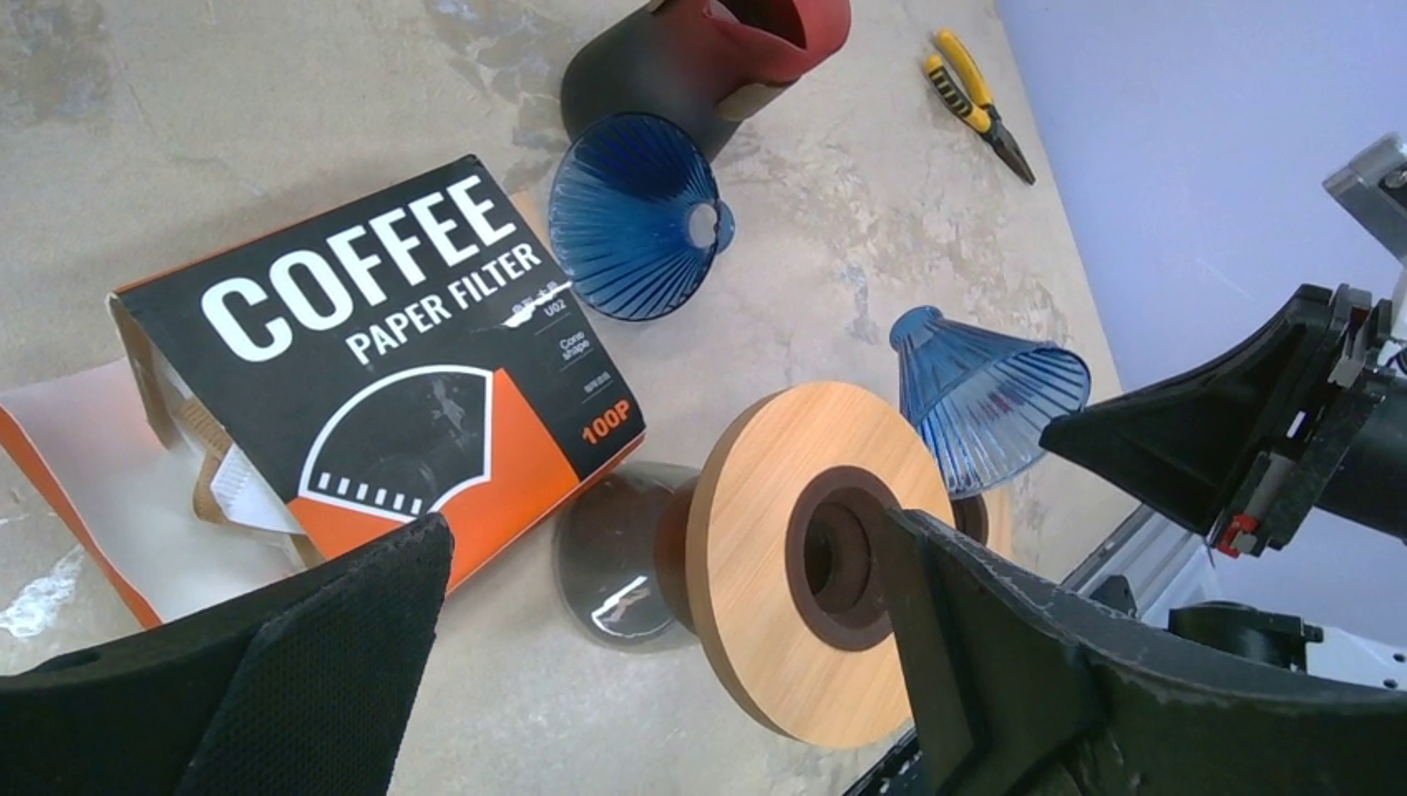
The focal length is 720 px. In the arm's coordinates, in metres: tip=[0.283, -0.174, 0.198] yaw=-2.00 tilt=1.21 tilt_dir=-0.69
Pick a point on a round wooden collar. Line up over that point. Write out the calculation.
Round wooden collar: at (818, 460)
Where the gripper would land: (479, 558)
Error right in the picture ≈ 0.082 m
Error up in the picture ≈ 0.031 m
Picture right, in the arm's axes = (cos(yaw), sin(yaw)) = (cos(-2.00), sin(-2.00)) = (-0.416, -0.909)
Picture up, in the arm's axes = (-sin(yaw), cos(yaw)) = (0.909, -0.416)
Move = error right * picture right + error up * picture up = 0.082 * (-0.416, -0.909) + 0.031 * (0.909, -0.416) = (-0.006, -0.087) m
Goal = tip + move = (0.283, -0.174) + (-0.006, -0.087) = (0.277, -0.261) m
Length of the move = sqrt((-0.006)^2 + (-0.087)^2) = 0.087 m
Lined up before moving (within 0.02 m)? 0.087 >= 0.02, so no
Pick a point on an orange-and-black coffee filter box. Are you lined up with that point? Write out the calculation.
Orange-and-black coffee filter box: at (379, 340)
Where the gripper would land: (479, 558)
Error right in the picture ≈ -0.043 m
Error up in the picture ≈ 0.072 m
Picture right, in the arm's axes = (cos(yaw), sin(yaw)) = (cos(-2.00), sin(-2.00)) = (-0.416, -0.909)
Picture up, in the arm's axes = (-sin(yaw), cos(yaw)) = (0.909, -0.416)
Move = error right * picture right + error up * picture up = -0.043 * (-0.416, -0.909) + 0.072 * (0.909, -0.416) = (0.083, 0.009) m
Goal = tip + move = (0.283, -0.174) + (0.083, 0.009) = (0.366, -0.165) m
Length of the move = sqrt(0.083^2 + 0.009^2) = 0.083 m
Lined up (within 0.02 m)? 0.083 >= 0.02, so no
